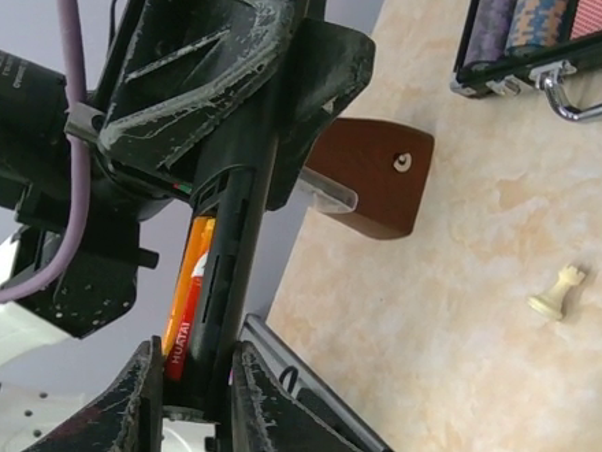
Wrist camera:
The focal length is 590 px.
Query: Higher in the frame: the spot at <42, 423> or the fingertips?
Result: the fingertips
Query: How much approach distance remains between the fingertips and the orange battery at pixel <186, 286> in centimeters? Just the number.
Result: 1.3
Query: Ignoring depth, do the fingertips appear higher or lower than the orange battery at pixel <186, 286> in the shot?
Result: lower
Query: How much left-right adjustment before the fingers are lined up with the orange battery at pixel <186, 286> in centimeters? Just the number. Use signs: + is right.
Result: -0.3
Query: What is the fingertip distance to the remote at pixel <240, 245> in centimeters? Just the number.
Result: 2.9
